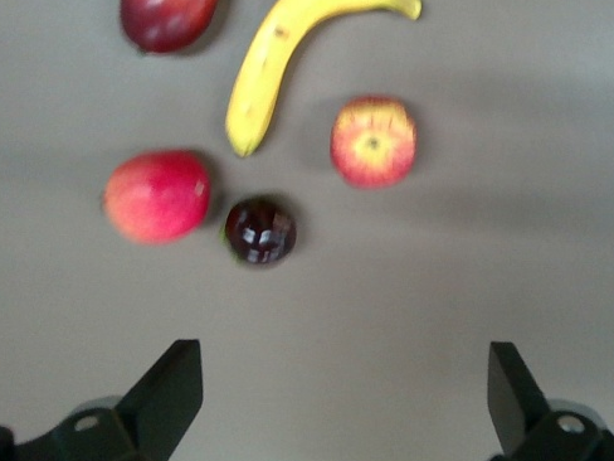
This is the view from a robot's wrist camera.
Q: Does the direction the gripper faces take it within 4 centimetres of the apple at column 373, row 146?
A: No
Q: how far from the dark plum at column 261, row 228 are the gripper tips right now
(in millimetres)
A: ~242 millimetres
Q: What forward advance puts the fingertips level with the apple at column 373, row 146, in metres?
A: ~0.205 metres
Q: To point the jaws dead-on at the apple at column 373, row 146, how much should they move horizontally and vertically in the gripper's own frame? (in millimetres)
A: 8 millimetres to the right, 71 millimetres up
